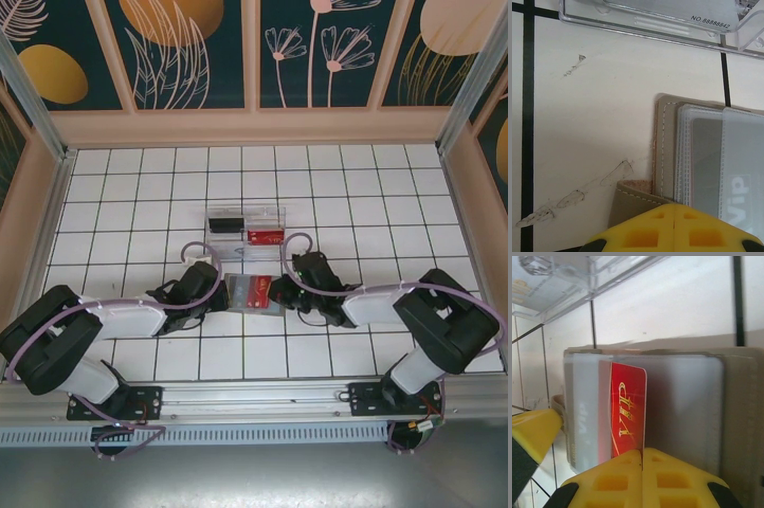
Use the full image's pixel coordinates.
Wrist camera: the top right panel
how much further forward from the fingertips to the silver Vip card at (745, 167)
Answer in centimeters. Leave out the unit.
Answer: 2.6
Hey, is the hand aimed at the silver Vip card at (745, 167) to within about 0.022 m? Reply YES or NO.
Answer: NO
